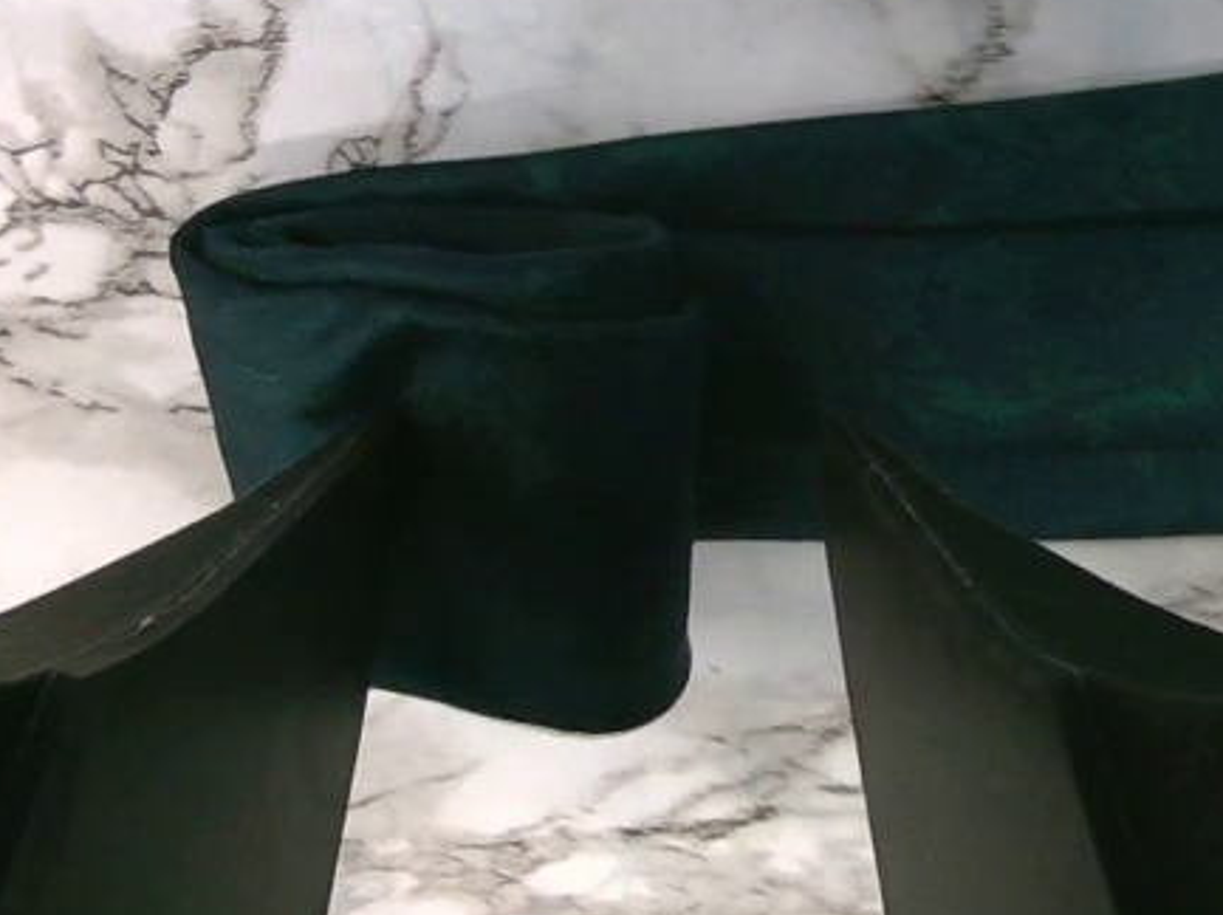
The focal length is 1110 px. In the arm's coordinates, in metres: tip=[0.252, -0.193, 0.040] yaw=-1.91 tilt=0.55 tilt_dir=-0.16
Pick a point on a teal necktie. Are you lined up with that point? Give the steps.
Teal necktie: at (1060, 295)
Where the gripper would land: (604, 449)
Offset right in the picture: about 0.063 m
Offset up in the picture: about 0.017 m
Picture right, in the arm's axes = (cos(yaw), sin(yaw)) = (cos(-1.91), sin(-1.91)) = (-0.333, -0.943)
Picture up, in the arm's axes = (-sin(yaw), cos(yaw)) = (0.943, -0.333)
Move = offset right * picture right + offset up * picture up = 0.063 * (-0.333, -0.943) + 0.017 * (0.943, -0.333) = (-0.005, -0.065) m
Goal = tip + move = (0.252, -0.193) + (-0.005, -0.065) = (0.247, -0.258) m
Distance to move = sqrt((-0.005)^2 + (-0.065)^2) = 0.065 m
Lined up (within 0.02 m)? 0.065 >= 0.02, so no
